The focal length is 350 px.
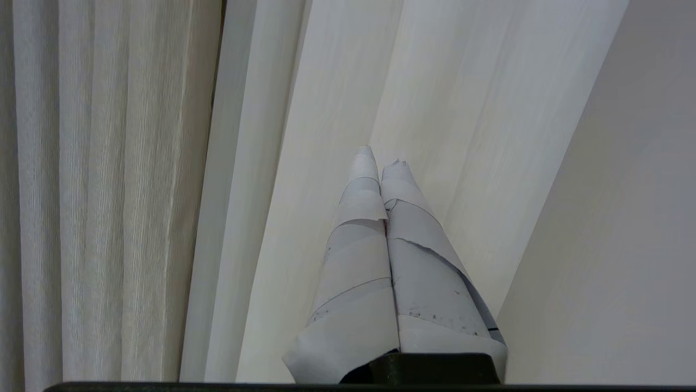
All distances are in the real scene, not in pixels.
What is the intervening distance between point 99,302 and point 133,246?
90 millimetres

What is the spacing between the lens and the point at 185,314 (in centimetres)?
32.6

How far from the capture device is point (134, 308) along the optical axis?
13.08 inches

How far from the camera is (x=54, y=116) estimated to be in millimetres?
346

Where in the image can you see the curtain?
(434,109)

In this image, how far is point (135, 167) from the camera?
0.30m

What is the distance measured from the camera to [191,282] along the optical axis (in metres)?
0.32

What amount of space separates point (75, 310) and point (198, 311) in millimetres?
160

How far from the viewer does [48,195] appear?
0.36 meters

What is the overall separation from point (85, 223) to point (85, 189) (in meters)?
0.03

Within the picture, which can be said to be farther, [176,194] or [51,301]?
[51,301]

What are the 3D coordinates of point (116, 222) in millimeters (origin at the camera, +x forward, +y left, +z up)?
(318, 209, -17)

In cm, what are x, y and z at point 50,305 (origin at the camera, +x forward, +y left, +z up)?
(40.7, 34.5, -11.8)

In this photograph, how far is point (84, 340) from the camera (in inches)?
14.76

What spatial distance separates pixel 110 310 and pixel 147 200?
5.38 inches

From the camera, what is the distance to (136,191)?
0.982 ft
